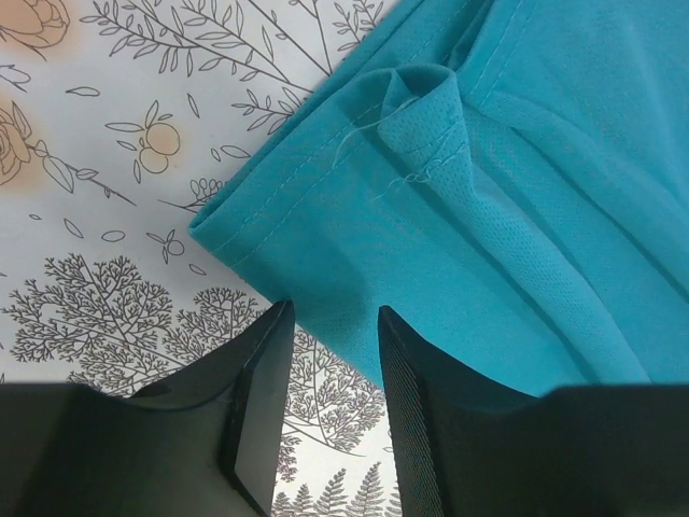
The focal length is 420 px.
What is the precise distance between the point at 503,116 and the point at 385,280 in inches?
2.68

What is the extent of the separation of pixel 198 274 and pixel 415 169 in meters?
0.083

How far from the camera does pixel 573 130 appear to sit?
0.461 ft

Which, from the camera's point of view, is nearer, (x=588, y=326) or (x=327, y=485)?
(x=588, y=326)

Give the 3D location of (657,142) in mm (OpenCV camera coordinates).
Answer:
(113, -42, 147)

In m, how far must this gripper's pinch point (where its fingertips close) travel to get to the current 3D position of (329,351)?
0.033

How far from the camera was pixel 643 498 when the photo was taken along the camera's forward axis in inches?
1.12

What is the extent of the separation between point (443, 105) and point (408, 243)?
5.5 centimetres

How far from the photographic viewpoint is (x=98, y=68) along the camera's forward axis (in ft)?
0.390

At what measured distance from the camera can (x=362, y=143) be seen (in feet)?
0.438

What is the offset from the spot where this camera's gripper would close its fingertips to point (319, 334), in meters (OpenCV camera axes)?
(-0.005, 0.010, 0.016)

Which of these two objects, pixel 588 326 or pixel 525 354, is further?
pixel 525 354

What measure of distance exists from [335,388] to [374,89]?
12.3 centimetres

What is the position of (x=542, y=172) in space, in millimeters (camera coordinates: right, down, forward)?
(74, -32, 151)

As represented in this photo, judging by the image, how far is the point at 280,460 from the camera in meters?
0.199

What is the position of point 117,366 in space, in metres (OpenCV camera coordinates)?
(-0.084, 0.040, 0.162)

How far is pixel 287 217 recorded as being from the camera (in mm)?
142

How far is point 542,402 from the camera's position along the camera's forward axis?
37mm

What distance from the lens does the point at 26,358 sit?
15.3 cm

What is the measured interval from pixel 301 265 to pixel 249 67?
0.216ft

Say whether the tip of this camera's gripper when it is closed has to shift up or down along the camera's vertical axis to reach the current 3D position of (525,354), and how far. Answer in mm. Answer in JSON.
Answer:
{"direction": "down", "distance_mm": 22}

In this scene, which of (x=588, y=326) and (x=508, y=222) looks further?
(x=588, y=326)

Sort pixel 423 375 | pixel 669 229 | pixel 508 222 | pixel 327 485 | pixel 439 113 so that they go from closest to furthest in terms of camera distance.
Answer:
1. pixel 423 375
2. pixel 439 113
3. pixel 508 222
4. pixel 669 229
5. pixel 327 485

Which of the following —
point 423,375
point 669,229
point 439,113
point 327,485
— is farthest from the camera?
point 327,485

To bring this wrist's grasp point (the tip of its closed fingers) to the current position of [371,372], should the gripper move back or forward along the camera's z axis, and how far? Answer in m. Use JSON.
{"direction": "forward", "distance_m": 0.029}

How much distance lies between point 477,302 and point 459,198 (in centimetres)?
5.6

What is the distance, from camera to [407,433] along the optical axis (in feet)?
0.280
